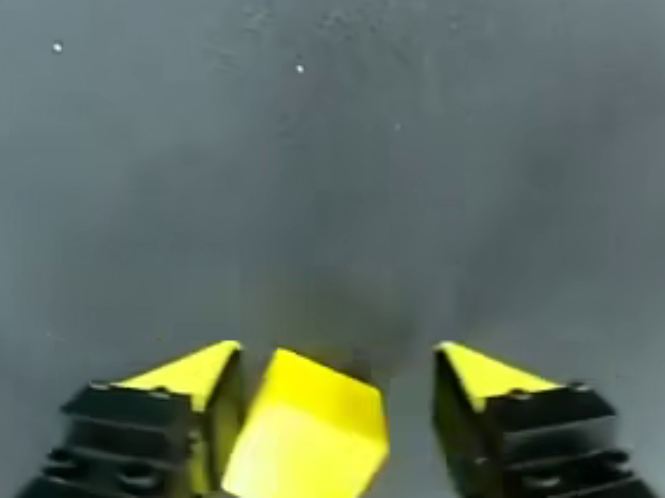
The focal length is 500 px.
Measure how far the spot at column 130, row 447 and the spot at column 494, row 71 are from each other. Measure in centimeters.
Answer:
11.8 cm
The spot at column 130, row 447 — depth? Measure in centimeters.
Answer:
7.7 cm
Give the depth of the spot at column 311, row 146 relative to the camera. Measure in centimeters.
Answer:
12.1 cm
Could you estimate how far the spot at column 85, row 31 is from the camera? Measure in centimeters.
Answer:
11.8 cm
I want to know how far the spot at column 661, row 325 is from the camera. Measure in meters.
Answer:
0.126 m
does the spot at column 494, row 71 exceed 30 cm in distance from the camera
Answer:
no
